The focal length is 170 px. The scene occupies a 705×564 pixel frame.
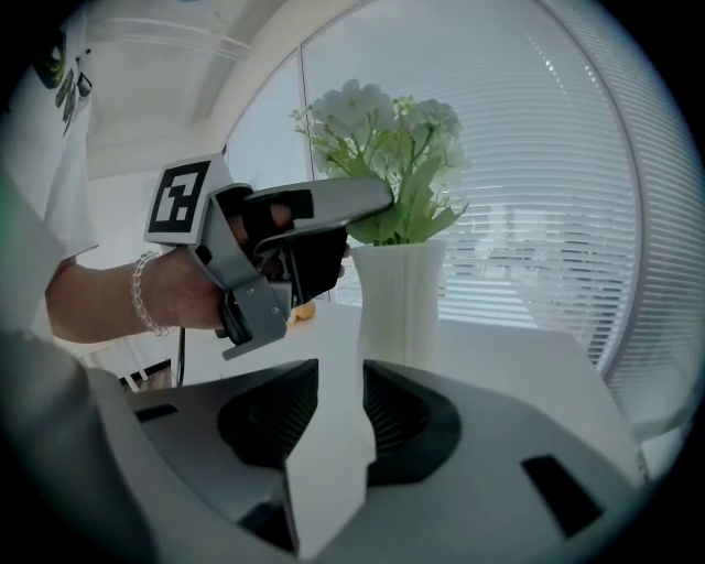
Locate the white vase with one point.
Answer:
[399,297]

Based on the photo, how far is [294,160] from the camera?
0.693 meters

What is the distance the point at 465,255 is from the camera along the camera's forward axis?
0.411 metres

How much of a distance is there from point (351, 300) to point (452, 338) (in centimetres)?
41.1

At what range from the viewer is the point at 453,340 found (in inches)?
14.57

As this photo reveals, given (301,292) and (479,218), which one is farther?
(479,218)

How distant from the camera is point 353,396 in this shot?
268 mm

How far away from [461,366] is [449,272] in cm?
26.6

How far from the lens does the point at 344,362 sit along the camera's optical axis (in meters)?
0.357

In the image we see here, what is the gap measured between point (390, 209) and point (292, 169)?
2.725 feet

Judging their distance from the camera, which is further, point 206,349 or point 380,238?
point 206,349

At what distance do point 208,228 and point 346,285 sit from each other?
1.982 ft

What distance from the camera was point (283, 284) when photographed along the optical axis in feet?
0.431

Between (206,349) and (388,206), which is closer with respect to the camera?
(388,206)

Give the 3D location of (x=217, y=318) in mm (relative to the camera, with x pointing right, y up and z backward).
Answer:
(-120, -36, -125)

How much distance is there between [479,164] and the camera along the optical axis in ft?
1.054

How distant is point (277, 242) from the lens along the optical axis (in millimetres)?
119

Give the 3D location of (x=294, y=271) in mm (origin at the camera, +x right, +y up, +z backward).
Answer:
(-53, 7, -154)
